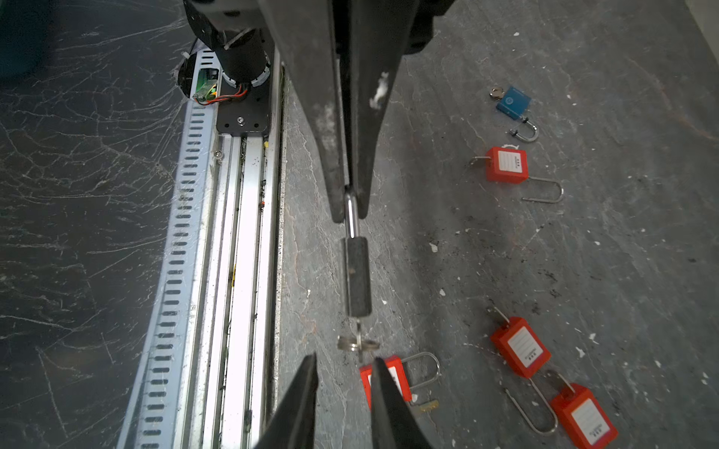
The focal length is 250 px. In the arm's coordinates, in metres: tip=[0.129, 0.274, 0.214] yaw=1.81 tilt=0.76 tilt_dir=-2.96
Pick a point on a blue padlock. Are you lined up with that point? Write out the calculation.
Blue padlock: at (513, 105)
Going straight down, the gripper lands at: (331, 326)
Gap right in the image: about 0.261 m
Gap up in the image: about 0.281 m
Image right, in the arm's axes = (cos(yaw), sin(yaw)) = (cos(1.81), sin(1.81)) = (-0.237, 0.972)
Image up, in the arm's axes = (-sin(yaw), cos(yaw)) = (-0.972, -0.237)
Move = gap right * image right + gap up * image up = 0.261 * (-0.237, 0.972) + 0.281 * (-0.972, -0.237) = (-0.335, 0.187) m
Target = tip + move = (0.129, 0.274) + (-0.335, 0.187) = (-0.206, 0.461) m
Distance to move = sqrt((-0.335)^2 + 0.187^2) = 0.384 m
Lined up (within 0.02 m)? 0.384 >= 0.02, so no
